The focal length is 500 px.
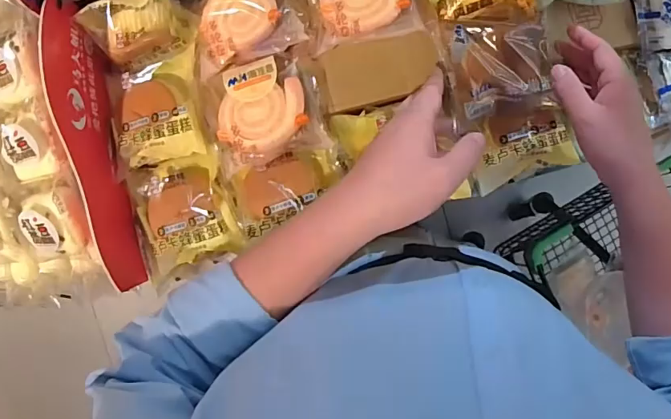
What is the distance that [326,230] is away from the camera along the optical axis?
1.179 ft

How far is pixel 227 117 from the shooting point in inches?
17.13

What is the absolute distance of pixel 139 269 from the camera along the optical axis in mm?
474

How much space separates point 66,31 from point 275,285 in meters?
0.293

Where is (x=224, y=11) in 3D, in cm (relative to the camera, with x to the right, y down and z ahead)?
(-11.1, -17.7, 42.7)

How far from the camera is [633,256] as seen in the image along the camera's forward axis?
38.0 centimetres

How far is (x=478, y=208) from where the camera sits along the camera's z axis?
1.489 m

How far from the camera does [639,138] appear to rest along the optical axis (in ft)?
1.159

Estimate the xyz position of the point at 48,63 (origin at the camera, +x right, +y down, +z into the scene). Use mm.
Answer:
(-246, -103, 347)

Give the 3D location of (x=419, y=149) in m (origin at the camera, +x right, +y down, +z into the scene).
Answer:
(0.061, -0.044, 0.356)

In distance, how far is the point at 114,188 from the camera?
458mm

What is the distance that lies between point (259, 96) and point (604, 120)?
300 millimetres

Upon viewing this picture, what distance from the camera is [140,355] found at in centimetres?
34.6

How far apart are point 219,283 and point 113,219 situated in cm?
15.5

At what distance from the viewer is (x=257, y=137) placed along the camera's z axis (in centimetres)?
43.3
